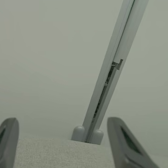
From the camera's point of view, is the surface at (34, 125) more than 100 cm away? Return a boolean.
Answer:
false
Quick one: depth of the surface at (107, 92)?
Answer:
77.8 cm.
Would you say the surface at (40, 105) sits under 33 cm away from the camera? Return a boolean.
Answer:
false
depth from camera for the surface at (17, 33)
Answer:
I'd say 66.8 cm.
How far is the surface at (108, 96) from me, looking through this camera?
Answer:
Its depth is about 77.9 cm.
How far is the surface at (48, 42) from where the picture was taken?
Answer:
It's about 69.3 cm away.
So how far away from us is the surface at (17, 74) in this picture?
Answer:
70.5 cm or so.
